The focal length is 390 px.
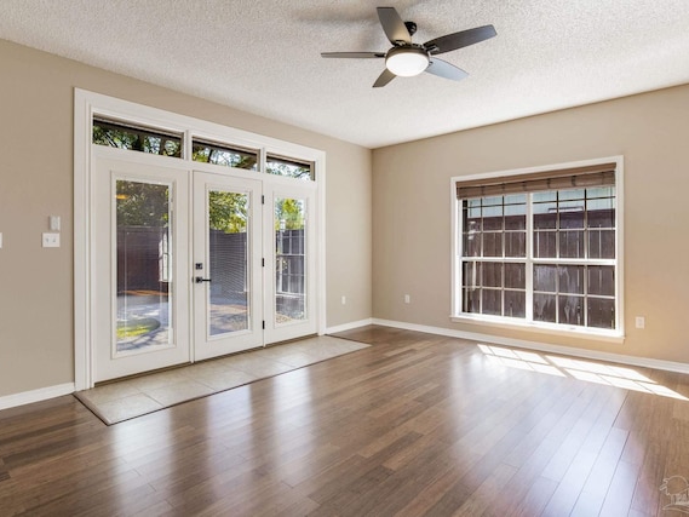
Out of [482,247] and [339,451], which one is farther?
[482,247]

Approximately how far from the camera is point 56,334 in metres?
3.39

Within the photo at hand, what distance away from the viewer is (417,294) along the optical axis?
20.1ft

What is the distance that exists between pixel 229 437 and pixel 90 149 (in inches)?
111

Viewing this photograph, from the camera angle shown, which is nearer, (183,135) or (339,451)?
(339,451)

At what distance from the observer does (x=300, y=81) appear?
3925mm

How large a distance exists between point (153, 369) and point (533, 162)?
503 centimetres

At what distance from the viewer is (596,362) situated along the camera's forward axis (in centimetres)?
442

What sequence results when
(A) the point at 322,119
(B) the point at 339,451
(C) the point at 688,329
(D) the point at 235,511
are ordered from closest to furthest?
(D) the point at 235,511 < (B) the point at 339,451 < (C) the point at 688,329 < (A) the point at 322,119

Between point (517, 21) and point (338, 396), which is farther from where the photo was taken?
point (338, 396)

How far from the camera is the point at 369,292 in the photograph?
669cm

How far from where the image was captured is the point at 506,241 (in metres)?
5.33

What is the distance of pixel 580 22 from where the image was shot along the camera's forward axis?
290cm

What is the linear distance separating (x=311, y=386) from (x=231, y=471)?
1.43 metres

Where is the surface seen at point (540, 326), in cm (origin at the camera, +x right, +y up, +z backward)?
(246, -85, -497)

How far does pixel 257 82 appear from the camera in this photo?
13.0ft

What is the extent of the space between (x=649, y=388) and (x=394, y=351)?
2.51 meters

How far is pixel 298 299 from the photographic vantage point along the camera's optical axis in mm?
5517

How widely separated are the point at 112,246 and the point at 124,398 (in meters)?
1.41

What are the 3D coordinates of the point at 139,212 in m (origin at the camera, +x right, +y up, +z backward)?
(-2.05, 0.46, -3.92)

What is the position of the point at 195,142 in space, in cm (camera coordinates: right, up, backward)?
(-167, 131, -441)

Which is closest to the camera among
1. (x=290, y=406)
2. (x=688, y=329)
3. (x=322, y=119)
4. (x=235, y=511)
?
(x=235, y=511)

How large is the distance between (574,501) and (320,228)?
437 centimetres
